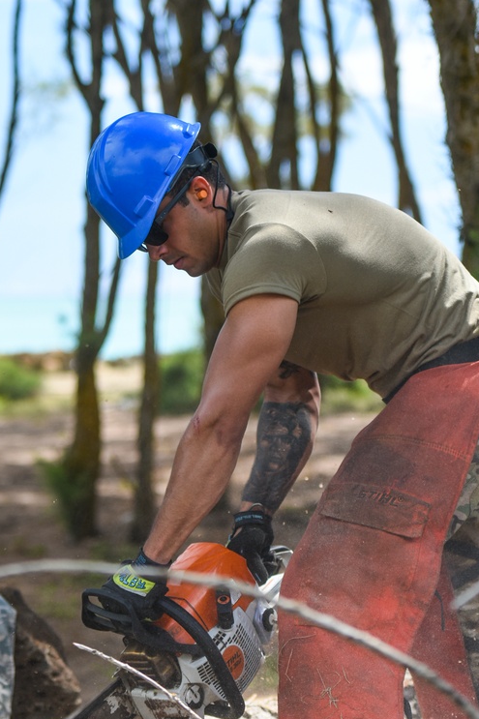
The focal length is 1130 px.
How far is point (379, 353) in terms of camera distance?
3.14 metres

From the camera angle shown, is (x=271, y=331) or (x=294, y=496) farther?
(x=294, y=496)

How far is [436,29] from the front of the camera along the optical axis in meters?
4.67

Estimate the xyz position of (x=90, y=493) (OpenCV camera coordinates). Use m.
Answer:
(-1.02, 0.91, 7.74)

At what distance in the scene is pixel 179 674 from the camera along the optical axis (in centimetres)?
271

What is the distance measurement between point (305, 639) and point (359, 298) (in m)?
0.88

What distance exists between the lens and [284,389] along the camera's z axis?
11.3 ft

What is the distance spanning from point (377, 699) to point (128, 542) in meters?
4.91

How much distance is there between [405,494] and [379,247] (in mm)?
651

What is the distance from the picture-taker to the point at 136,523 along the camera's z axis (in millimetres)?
7768

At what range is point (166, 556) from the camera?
2.68m

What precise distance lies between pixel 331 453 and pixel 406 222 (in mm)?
7045

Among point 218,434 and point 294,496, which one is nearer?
point 218,434

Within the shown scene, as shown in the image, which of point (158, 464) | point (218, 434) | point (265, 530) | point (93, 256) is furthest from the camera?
point (158, 464)

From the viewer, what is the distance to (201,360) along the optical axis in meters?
11.8

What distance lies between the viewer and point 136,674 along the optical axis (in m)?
2.53

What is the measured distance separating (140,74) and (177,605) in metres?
5.80

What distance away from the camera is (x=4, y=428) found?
546 inches

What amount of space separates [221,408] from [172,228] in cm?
57

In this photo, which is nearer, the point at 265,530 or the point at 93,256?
the point at 265,530

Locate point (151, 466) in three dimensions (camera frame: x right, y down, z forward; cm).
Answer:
(-60, 72, 768)

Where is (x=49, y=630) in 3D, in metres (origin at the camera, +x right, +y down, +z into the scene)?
(-0.76, 1.08, 4.55)

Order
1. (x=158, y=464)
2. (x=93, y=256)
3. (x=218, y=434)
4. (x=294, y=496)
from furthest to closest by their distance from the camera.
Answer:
(x=158, y=464)
(x=93, y=256)
(x=294, y=496)
(x=218, y=434)
